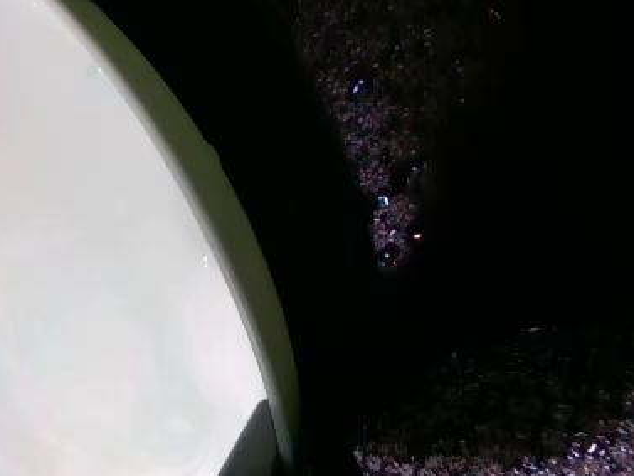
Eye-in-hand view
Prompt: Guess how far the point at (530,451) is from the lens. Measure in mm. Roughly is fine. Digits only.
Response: 87

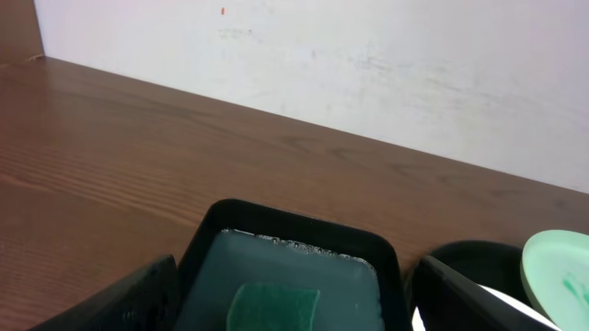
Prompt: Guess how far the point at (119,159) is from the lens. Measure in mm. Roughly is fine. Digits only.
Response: 379

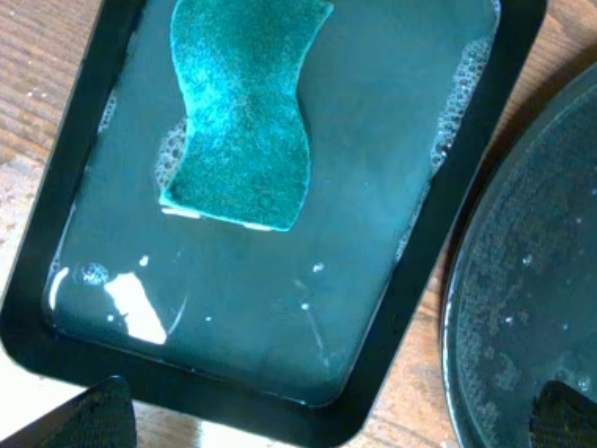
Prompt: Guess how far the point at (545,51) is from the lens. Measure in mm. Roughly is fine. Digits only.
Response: 279

